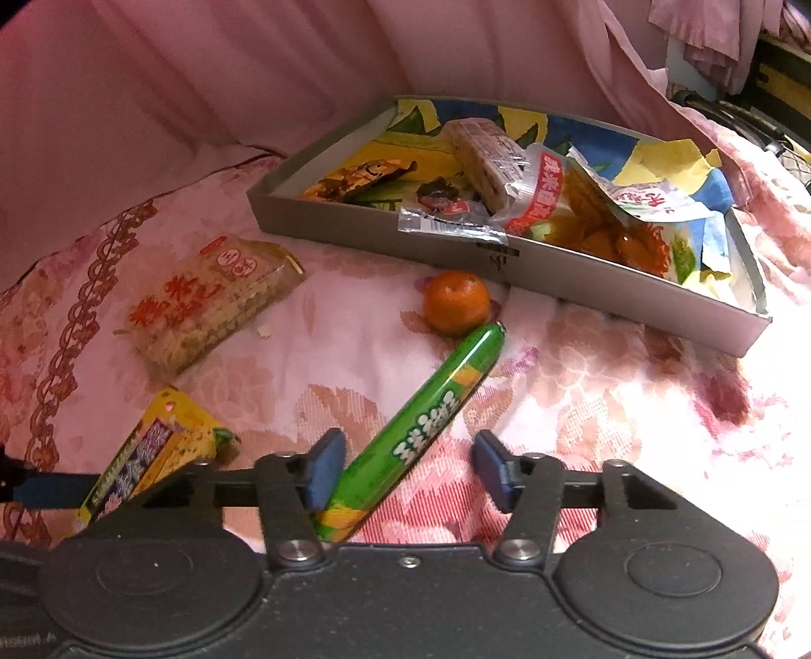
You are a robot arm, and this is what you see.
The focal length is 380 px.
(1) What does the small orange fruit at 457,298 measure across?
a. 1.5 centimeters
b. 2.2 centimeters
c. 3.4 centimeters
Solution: c. 3.4 centimeters
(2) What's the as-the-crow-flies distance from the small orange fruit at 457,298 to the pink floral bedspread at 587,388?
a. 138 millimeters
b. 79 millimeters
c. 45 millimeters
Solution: b. 79 millimeters
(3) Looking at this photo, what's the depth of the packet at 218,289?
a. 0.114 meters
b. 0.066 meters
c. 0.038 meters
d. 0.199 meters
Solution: d. 0.199 meters
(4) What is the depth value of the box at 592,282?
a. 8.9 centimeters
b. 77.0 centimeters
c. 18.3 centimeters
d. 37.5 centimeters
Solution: c. 18.3 centimeters
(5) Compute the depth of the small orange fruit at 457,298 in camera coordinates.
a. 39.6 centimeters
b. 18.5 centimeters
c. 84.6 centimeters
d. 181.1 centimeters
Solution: b. 18.5 centimeters
